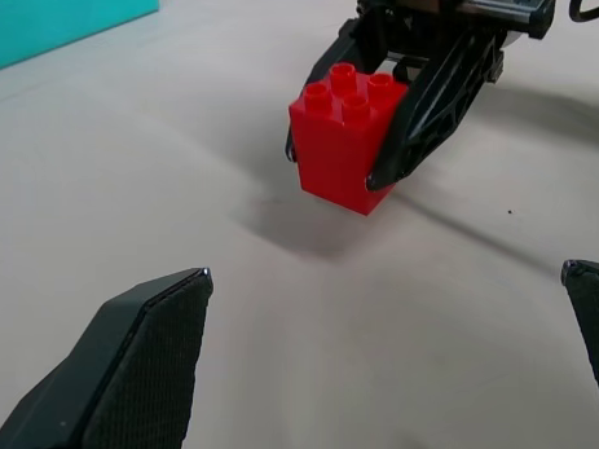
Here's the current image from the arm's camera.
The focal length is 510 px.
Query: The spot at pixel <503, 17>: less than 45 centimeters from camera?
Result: Yes
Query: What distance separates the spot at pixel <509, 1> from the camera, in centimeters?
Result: Looks like 18.4 centimeters.
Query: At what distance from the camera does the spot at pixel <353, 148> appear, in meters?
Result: 0.175 meters.
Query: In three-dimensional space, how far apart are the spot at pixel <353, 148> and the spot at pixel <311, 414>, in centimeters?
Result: ~8.8 centimeters
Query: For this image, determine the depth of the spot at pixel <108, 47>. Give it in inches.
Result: Estimated at 14.7 inches.
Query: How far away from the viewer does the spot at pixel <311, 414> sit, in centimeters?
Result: It's about 14.1 centimeters away.
